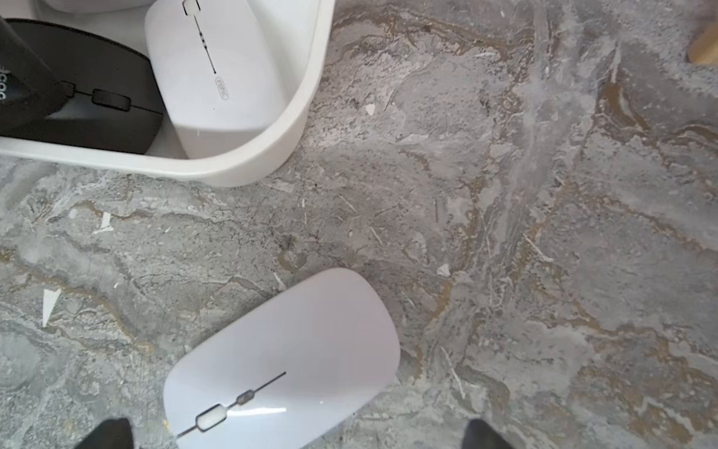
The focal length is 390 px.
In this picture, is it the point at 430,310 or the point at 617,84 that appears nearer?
the point at 430,310

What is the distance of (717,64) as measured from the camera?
0.223 m

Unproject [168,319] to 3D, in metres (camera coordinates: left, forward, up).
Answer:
(0.099, 0.191, -0.046)

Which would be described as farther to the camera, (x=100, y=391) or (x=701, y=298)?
(x=701, y=298)

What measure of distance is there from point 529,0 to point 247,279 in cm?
20.9

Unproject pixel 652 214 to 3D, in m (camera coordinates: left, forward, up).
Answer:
(-0.139, 0.216, 0.005)

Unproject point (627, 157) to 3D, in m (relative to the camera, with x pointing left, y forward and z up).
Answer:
(-0.130, 0.220, 0.031)

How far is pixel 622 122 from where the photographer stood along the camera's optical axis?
8.76 inches

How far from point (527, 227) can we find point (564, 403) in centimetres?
7.7

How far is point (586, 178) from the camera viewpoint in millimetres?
217

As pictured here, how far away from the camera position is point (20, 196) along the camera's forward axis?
0.195 m

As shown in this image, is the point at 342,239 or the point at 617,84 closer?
the point at 342,239

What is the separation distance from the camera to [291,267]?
200 mm

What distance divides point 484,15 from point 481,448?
0.209 meters

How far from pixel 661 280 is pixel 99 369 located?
27.8 cm

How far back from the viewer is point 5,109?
14.1 centimetres

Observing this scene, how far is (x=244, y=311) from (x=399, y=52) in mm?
156

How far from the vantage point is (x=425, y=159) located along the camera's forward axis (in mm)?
213

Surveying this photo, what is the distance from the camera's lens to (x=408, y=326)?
20.0 cm

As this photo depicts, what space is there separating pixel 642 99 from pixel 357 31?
150mm

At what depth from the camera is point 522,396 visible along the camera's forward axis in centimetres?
19.8
